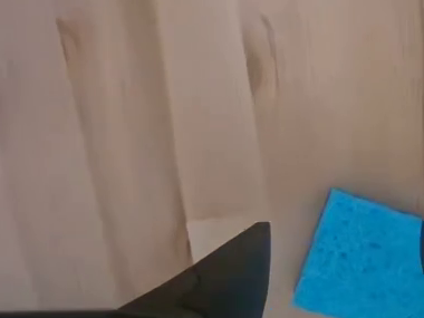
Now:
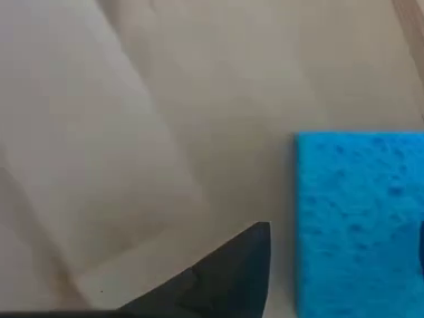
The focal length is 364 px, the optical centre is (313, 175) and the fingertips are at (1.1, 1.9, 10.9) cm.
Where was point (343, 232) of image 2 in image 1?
[336, 255]
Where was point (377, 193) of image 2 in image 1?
[363, 242]
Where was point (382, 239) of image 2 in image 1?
[357, 268]
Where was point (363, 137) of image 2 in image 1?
[366, 207]
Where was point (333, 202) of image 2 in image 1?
[335, 236]
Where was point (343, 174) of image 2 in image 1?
[346, 223]
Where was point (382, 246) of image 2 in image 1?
[355, 272]
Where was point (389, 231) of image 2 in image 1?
[363, 266]
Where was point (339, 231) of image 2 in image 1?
[334, 254]
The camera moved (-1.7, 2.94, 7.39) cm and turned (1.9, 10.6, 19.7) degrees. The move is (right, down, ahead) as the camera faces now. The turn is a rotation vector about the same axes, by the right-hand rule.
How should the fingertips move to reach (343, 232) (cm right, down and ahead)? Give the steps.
In image 1: (336, 255)
Lens distortion: small
Corrected for the turn = (336, 255) rotated by (-1.9, -10.6, -19.7) degrees = (298, 266)
Shift in x = 298 − 343 = -45 px
Pixels from centre = 298 − 313 = -15 px
Depth = (focal length × move right − pixels from centre × move ahead) / shift = (364 × (-1.7) − (-15) × 7.39) / (-45) = (-618.8 − (-110.85)) / (-45) = -507.95 / (-45) = 11.3 cm
Right of the camera = (x − centre x) × depth / focal length = (343 − 313) × 11.3 / 364 = 0.9 cm
Down from the camera = (y − centre y) × depth / focal length = (232 − 175) × 11.3 / 364 = 1.8 cm
From the fingertips = (right, down, depth) − fingertips = (0.9, 1.8, 11.3) − (1.1, 1.9, 10.9) = (-0.2, -0.1, 0.4) cm
Between the fingers? yes
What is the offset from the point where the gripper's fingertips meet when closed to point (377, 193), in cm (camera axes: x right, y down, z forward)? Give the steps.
In image 1: (363, 242)
Lens distortion: small
Corrected for the turn = (363, 242) rotated by (-1.9, -10.6, -19.7) degrees = (318, 244)
Shift in x = 318 − 377 = -59 px
Pixels from centre = 318 − 313 = 5 px
Depth = (focal length × move right − pixels from centre × move ahead) / shift = (364 × (-1.7) − 5 × 7.39) / (-59) = (-618.8 − 36.95) / (-59) = -655.75 / (-59) = 11.1 cm
Right of the camera = (x − centre x) × depth / focal length = (377 − 313) × 11.1 / 364 = 2.0 cm
Down from the camera = (y − centre y) × depth / focal length = (193 − 175) × 11.1 / 364 = 0.5 cm
From the fingertips = (right, down, depth) − fingertips = (2.0, 0.5, 11.1) − (1.1, 1.9, 10.9) = (0.9, -1.4, 0.2) cm
Between the fingers? maybe
